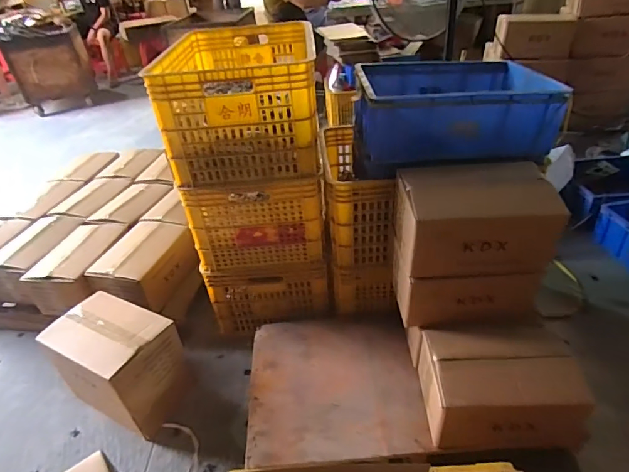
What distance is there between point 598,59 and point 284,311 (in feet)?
5.775

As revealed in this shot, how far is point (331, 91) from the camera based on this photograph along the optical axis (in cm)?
272.2

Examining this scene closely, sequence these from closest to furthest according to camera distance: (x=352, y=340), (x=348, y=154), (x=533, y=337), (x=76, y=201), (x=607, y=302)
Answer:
1. (x=533, y=337)
2. (x=352, y=340)
3. (x=348, y=154)
4. (x=607, y=302)
5. (x=76, y=201)

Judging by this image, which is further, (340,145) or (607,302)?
(607,302)

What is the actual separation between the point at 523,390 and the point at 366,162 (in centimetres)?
64.0

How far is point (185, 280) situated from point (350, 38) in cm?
171.7

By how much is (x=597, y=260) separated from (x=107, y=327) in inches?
70.45

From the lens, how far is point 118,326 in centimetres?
116.6

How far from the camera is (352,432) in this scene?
1036 mm

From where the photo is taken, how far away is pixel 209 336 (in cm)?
146.4

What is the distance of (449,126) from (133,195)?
1.333 metres

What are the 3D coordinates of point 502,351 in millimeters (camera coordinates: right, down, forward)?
(481, 295, 1078)

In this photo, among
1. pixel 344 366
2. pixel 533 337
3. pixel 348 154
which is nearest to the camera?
pixel 533 337

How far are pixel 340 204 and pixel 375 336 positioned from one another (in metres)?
0.472

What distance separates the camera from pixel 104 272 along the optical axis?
4.563 feet

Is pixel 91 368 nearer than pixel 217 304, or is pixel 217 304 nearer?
pixel 91 368

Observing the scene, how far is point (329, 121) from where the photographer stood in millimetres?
2830

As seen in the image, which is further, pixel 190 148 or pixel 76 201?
pixel 76 201

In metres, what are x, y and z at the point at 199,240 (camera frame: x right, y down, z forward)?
(-0.343, 0.014, 1.253)

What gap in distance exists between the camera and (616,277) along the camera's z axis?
1.599m

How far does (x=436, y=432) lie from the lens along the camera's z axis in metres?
1.002

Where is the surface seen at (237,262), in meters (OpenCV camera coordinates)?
(-0.237, 0.083, 1.302)

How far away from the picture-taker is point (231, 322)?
144.0 centimetres
